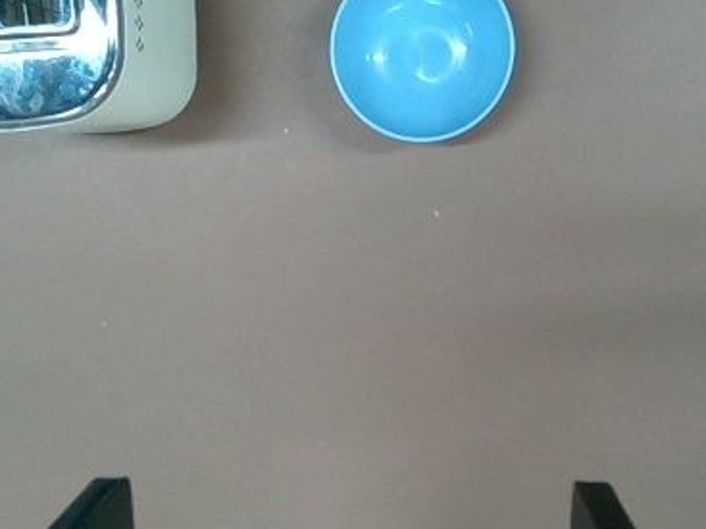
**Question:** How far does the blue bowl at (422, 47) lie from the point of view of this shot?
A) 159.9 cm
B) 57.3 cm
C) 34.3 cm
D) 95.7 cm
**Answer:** B)

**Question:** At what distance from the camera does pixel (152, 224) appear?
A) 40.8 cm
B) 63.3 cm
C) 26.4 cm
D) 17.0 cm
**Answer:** B)

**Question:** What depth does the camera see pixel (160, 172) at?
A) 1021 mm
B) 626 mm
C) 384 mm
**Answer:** B)

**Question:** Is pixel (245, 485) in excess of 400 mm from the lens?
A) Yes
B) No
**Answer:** A)

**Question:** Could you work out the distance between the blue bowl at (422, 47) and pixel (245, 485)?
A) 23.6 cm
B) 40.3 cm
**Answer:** B)

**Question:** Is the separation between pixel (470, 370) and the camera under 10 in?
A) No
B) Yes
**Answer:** A)

